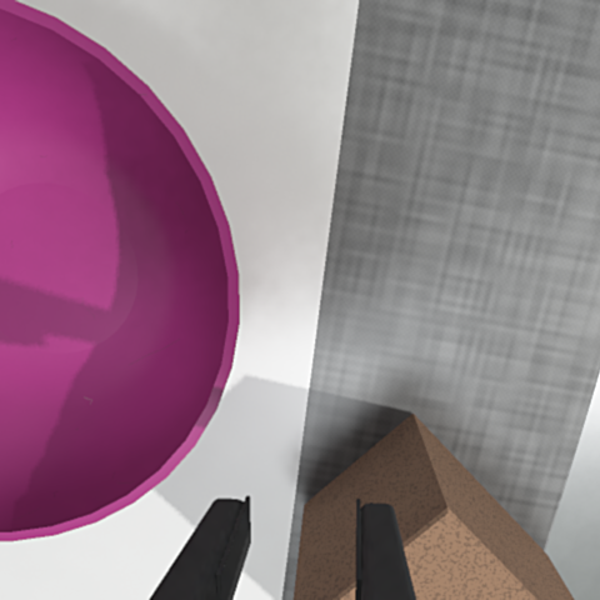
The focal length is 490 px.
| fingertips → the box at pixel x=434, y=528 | 4.2 cm |
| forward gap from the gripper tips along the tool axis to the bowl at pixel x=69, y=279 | 7.3 cm |
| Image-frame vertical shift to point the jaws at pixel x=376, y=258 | Up |
